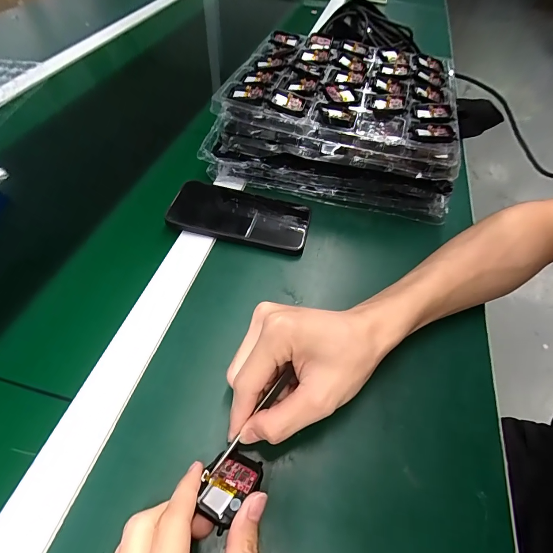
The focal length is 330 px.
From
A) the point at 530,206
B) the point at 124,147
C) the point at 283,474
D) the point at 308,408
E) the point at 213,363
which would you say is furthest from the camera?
the point at 124,147

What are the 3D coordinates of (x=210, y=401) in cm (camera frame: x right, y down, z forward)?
(-5.4, 10.3, 27.0)

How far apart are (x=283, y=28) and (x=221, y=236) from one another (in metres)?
1.254

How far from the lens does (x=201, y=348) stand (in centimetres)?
29.8

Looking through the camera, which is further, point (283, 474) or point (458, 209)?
point (458, 209)

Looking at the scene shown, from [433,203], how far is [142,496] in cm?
41.0

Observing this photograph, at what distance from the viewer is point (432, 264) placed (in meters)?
0.303

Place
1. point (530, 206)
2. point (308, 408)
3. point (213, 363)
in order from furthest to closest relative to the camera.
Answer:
point (530, 206) > point (213, 363) > point (308, 408)

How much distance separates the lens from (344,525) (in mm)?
228

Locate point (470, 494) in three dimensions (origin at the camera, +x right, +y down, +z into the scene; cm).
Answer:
(14.3, 16.0, 24.2)

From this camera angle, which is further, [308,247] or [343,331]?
[308,247]

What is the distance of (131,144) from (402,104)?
50.7 cm

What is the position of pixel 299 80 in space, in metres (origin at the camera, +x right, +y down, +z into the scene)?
(0.030, -0.251, 0.421)

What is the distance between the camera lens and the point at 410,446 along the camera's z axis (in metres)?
0.258

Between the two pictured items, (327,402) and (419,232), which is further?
(419,232)

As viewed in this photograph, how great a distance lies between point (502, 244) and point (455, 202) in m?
0.105

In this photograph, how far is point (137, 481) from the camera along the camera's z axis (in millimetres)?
234

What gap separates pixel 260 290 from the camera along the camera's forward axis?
1.106ft

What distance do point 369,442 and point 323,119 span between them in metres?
0.327

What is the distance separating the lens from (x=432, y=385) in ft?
0.945

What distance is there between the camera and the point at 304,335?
225mm

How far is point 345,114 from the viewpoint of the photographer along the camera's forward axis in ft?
1.248

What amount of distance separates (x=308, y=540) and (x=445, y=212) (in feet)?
1.199
